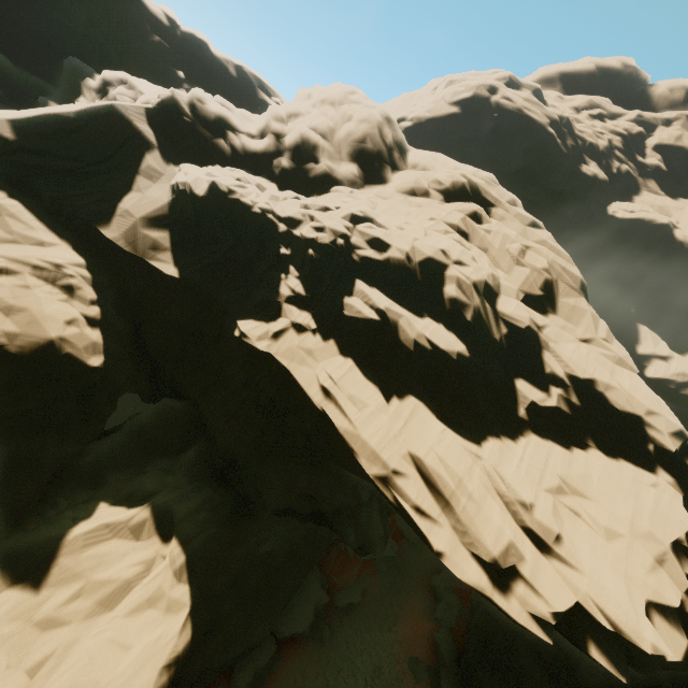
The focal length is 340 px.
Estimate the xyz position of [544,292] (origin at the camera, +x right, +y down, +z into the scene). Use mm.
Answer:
(9844, -2507, 16891)

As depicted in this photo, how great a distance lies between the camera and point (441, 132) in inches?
2248

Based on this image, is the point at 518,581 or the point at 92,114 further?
the point at 92,114

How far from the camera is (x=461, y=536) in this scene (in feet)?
35.0

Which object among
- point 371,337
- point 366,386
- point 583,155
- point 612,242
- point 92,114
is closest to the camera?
point 366,386

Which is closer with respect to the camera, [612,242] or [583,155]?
[612,242]

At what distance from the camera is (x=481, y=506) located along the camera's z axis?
1088 cm

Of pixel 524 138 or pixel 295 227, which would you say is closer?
pixel 295 227

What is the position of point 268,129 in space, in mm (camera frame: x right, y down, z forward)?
(-5009, -14173, 22734)

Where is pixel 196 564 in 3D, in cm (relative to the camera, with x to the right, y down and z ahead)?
(-588, 878, 1368)

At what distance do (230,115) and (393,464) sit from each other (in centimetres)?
2411

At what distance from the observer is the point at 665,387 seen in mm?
44000

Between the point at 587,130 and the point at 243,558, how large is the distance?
263 feet

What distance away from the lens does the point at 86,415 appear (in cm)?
1507

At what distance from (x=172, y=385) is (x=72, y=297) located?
6607mm

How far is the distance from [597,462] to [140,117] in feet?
92.0

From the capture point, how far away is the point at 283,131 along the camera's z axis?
891 inches

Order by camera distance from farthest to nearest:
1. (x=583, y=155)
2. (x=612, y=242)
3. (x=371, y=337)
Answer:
(x=583, y=155), (x=612, y=242), (x=371, y=337)

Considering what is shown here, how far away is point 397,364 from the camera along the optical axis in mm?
14492

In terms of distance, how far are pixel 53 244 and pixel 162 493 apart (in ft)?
38.6

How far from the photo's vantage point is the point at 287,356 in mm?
15102

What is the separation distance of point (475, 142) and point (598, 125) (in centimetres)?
2704

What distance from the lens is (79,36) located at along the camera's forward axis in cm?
3102
